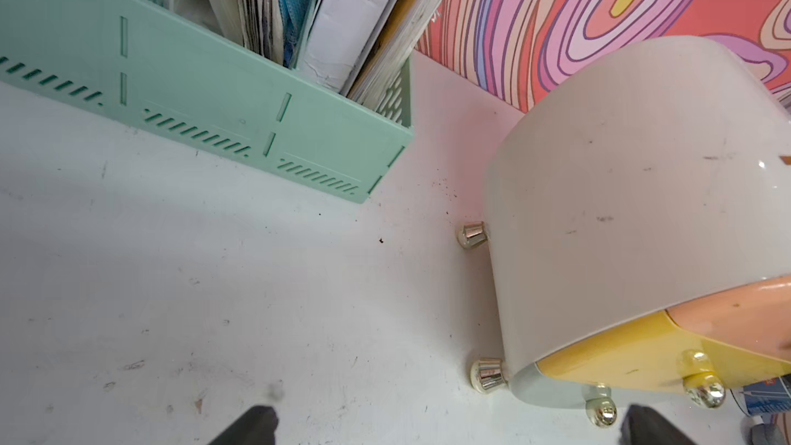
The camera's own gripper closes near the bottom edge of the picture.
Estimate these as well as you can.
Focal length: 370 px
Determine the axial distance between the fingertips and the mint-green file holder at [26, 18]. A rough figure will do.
135 mm
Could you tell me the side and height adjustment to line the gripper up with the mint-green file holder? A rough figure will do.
203 mm to the left and 89 mm up
